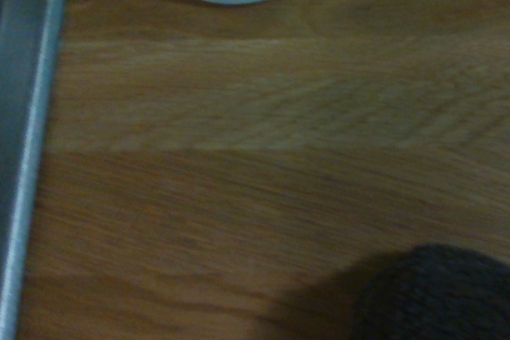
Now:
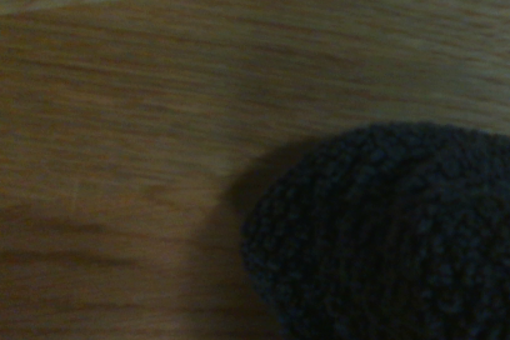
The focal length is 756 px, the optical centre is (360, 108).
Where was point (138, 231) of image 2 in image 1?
[281, 304]
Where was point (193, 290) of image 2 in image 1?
out of view
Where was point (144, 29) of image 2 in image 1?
[302, 169]
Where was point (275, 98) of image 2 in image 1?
[382, 224]
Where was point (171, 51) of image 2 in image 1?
[318, 186]
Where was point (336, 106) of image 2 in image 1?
[423, 235]
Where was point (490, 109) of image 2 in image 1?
out of view
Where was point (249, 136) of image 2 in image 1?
[362, 248]
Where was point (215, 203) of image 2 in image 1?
[335, 291]
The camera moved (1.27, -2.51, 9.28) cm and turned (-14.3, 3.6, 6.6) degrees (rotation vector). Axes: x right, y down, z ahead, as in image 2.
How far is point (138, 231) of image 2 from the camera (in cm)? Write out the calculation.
Match in image 1: (281, 304)
Lens distortion: small
With the camera's turn undone = (281, 304) rotated by (14.3, -3.6, -6.6) degrees = (248, 122)
Shift in x = 248 - 138 = 110 px
Pixels from centre = 248 - 360 = -112 px
Depth = (focal length * move right - pixels from centre * move ahead) / shift = (756 * 1.27 - (-112) * 9.28) / 110 = (960.12 - (-1039.36)) / 110 = 1999.48 / 110 = 18.2 cm
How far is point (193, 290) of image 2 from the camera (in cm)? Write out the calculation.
Match in image 1: out of view, so can't triangulate
Depth by eye: about 18.3 cm
